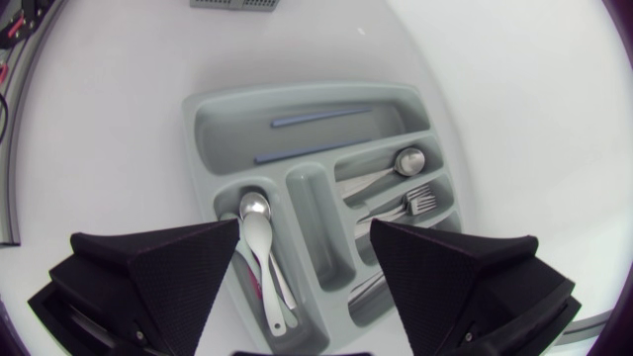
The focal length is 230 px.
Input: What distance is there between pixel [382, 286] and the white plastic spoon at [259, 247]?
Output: About 16.6 cm.
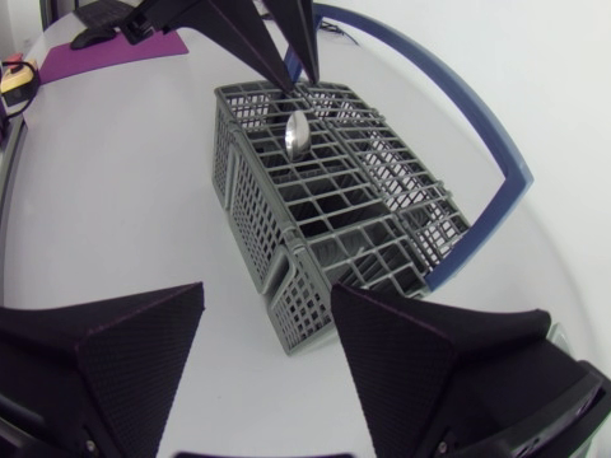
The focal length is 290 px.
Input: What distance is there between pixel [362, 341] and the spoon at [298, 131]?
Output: About 14.3 cm.
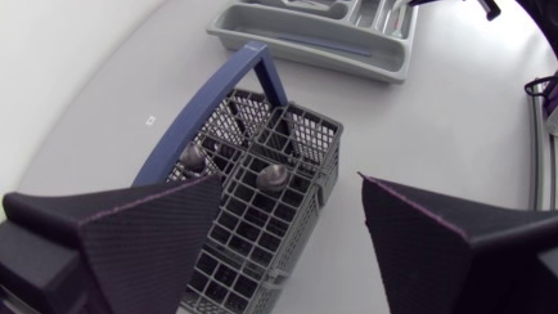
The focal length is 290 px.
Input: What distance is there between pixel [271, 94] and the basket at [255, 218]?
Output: About 11.8 cm.
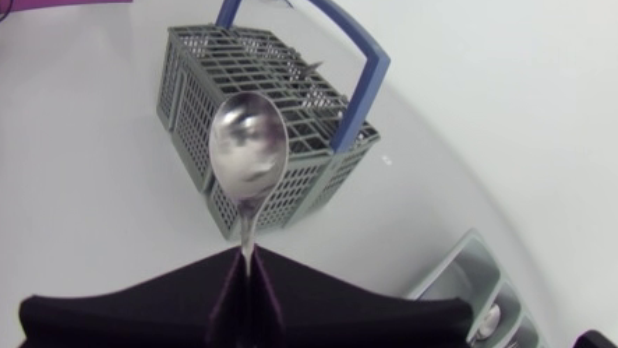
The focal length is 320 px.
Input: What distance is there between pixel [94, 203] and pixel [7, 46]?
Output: About 38.9 cm.
